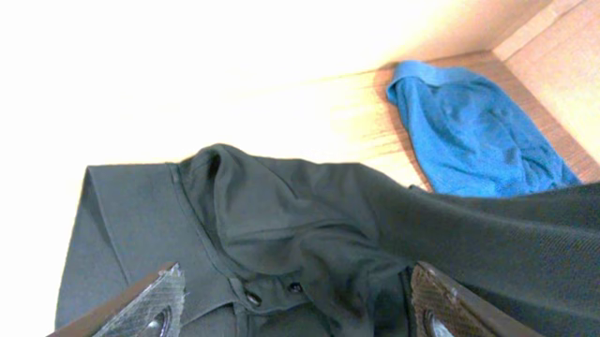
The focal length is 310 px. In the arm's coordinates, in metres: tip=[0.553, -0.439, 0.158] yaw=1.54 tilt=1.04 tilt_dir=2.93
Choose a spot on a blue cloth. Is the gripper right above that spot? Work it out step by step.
Blue cloth: at (486, 154)
Spot straight below the gripper: (236, 320)
Gap right in the image ~ 0.288 m
Gap up in the image ~ 0.198 m
Image right, in the arm's axes = (cos(yaw), sin(yaw)) = (cos(1.54), sin(1.54)) = (0.031, 1.000)
Image up, in the arm's axes = (-sin(yaw), cos(yaw)) = (-1.000, 0.031)
Move = gap right * image right + gap up * image up = 0.288 * (0.031, 1.000) + 0.198 * (-1.000, 0.031) = (-0.189, 0.294) m
Goal = tip + move = (0.553, -0.439) + (-0.189, 0.294) = (0.364, -0.145) m
Length of the move = sqrt((-0.189)**2 + 0.294**2) = 0.350 m
Lined up (within 0.02 m)? 0.350 >= 0.02, so no
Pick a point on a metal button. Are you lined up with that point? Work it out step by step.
Metal button: at (255, 300)
Spot straight below the gripper: (236, 320)
Gap right in the image ~ 0.013 m
Gap up in the image ~ 0.014 m
Image right, in the arm's axes = (cos(yaw), sin(yaw)) = (cos(1.54), sin(1.54)) = (0.031, 1.000)
Image up, in the arm's axes = (-sin(yaw), cos(yaw)) = (-1.000, 0.031)
Move = gap right * image right + gap up * image up = 0.013 * (0.031, 1.000) + 0.014 * (-1.000, 0.031) = (-0.014, 0.013) m
Goal = tip + move = (0.553, -0.439) + (-0.014, 0.013) = (0.539, -0.426) m
Length of the move = sqrt((-0.014)**2 + 0.013**2) = 0.019 m
Lined up (within 0.02 m)? 0.019 < 0.02, so yes
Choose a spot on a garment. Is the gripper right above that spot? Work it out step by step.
Garment: at (296, 237)
Spot straight below the gripper: (236, 320)
Gap right in the image ~ 0.042 m
Gap up in the image ~ 0.065 m
Image right, in the arm's axes = (cos(yaw), sin(yaw)) = (cos(1.54), sin(1.54)) = (0.031, 1.000)
Image up, in the arm's axes = (-sin(yaw), cos(yaw)) = (-1.000, 0.031)
Move = gap right * image right + gap up * image up = 0.042 * (0.031, 1.000) + 0.065 * (-1.000, 0.031) = (-0.064, 0.044) m
Goal = tip + move = (0.553, -0.439) + (-0.064, 0.044) = (0.489, -0.395) m
Length of the move = sqrt((-0.064)**2 + 0.044**2) = 0.078 m
Lined up (within 0.02 m)? 0.078 >= 0.02, so no
